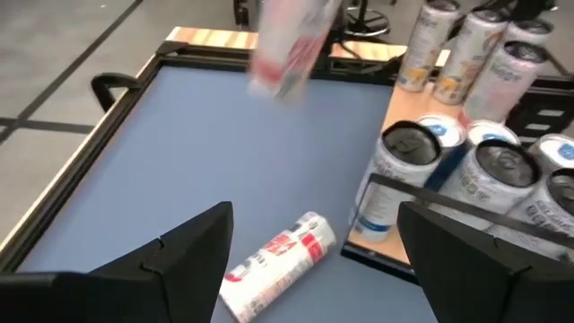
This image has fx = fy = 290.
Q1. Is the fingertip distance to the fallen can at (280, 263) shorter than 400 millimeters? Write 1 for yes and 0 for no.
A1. 1

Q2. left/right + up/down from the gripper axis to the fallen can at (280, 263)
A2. 22 millimeters left, then 169 millimeters down

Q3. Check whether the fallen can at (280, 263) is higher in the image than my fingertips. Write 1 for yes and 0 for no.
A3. 0

